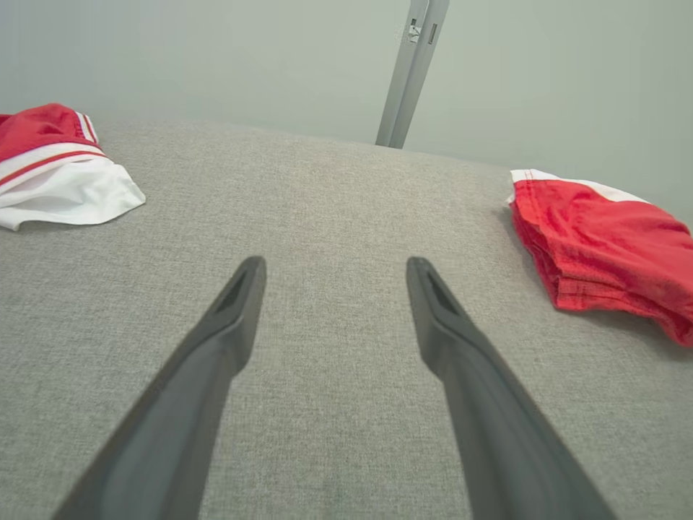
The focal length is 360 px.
The spot at pixel [323, 482] or the spot at pixel [123, 178]: which one is farther away from the camera? Use a full sentence.
Seen from the camera, of the spot at pixel [323, 482] and the spot at pixel [123, 178] the further one is the spot at pixel [123, 178].

What is the depth value of the spot at pixel [522, 281]? Use a full sentence.
From the viewpoint of this photo, the spot at pixel [522, 281] is 28.6 centimetres away.

Distance between the spot at pixel [123, 178] and the spot at pixel [323, 482] please
Use a full sentence.
Between the spot at pixel [123, 178] and the spot at pixel [323, 482], the distance is 23.9 centimetres.

